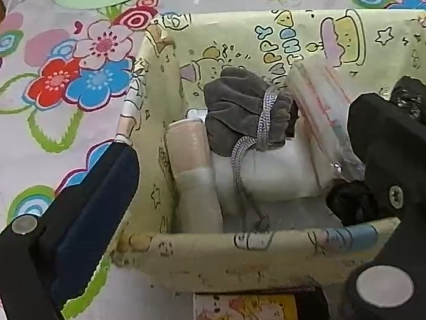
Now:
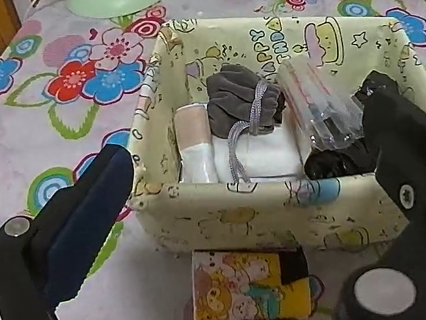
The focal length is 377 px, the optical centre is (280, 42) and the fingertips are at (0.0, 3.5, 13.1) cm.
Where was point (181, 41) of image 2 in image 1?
[173, 41]
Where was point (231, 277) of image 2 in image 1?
out of view
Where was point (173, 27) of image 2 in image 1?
[162, 24]
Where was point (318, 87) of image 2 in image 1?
[338, 95]
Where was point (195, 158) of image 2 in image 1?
[192, 185]
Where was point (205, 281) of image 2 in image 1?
out of view
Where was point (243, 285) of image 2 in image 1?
out of view
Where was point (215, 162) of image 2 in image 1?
[216, 187]
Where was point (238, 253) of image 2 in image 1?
[248, 295]
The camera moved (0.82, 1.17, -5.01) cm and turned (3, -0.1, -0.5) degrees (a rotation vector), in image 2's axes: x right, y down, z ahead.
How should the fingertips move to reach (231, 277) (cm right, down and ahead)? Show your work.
In image 1: out of view, so can't triangulate
Depth by eye ≈ 20.2 cm
Right of the camera ≈ -3.1 cm
Down from the camera ≈ 14.7 cm
Offset = (right, down, depth) − fingertips = (-3.1, 14.7, 20.2) − (0.0, 3.5, 13.1) = (-3.1, 11.2, 7.1) cm
Between the fingers? no
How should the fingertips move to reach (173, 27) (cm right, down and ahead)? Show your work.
In image 1: (162, 24)
Lens distortion: small
With the camera's turn undone = (162, 24) rotated by (-3, 0.1, 0.5) degrees = (163, 43)
Parallax in y = 43 − 27 = 16 px
Pixels from centre = 43 − 42 = 1 px
Depth = (focal length × move down − pixels from centre × move ahead) / parallax = (377 × 1.17 − 1 × (-5.01)) / 16 = (441.09 − (-5.01)) / 16 = 446.1 / 16 = 27.9 cm
Right of the camera ≈ -8.2 cm
Down from the camera ≈ -1.2 cm
Offset = (right, down, depth) − fingertips = (-8.2, -1.2, 27.9) − (0.0, 3.5, 13.1) = (-8.2, -4.7, 14.8) cm
Between the fingers? no
